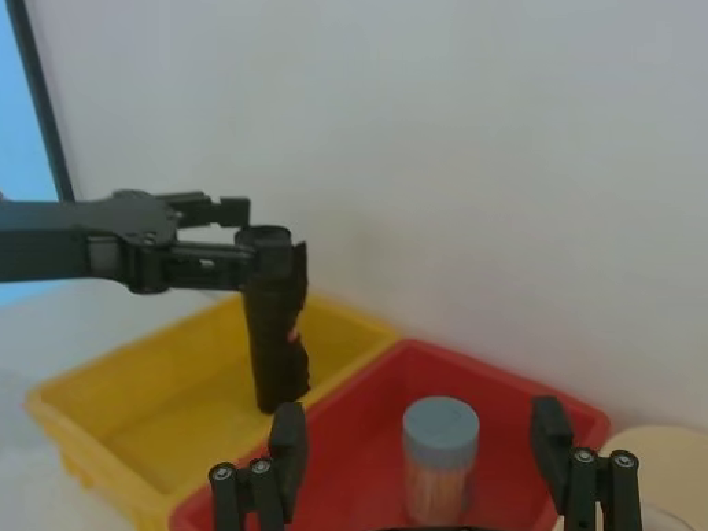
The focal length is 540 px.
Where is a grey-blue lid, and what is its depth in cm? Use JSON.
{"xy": [442, 424], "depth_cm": 34.0}
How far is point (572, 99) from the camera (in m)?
0.344
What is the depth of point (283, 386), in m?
0.440
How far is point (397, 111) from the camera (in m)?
0.434
